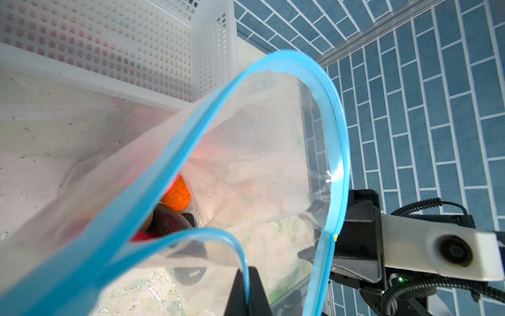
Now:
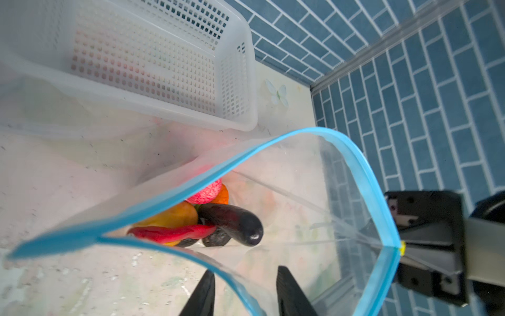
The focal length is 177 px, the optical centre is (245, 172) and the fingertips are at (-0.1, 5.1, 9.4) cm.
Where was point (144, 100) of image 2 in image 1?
[87, 76]
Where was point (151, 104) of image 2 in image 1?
[96, 82]
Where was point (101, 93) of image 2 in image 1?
[28, 63]
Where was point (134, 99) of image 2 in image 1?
[73, 74]
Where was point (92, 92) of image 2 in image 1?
[14, 61]
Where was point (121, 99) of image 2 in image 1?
[55, 73]
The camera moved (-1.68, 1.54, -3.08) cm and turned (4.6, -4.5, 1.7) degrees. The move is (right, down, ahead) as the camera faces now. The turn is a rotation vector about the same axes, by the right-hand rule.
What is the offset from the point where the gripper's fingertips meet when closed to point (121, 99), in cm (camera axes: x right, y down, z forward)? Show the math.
In image 1: (55, 73)
Lens distortion: small
Without the rotation = (55, 73) rotated by (-4.6, 4.5, -1.7) degrees = (86, 102)
Disparity in x = 86 - 121 = -35 px
Pixels from centre = 86 - 245 = -159 px
Depth = (focal length · move right - pixels from centre · move ahead) / disparity = (177 · (-1.68) - (-159) · (-3.08)) / (-35) = (-297.36 - 489.72) / (-35) = -787.08 / (-35) = 22.5 cm
Right of the camera ≈ -15.9 cm
Down from the camera ≈ -8.7 cm
Offset = (right, down, depth) - fingertips = (-15.9, -8.7, 22.5) - (-0.1, 5.1, 9.4) = (-15.8, -13.8, 13.1) cm
Between the fingers? no
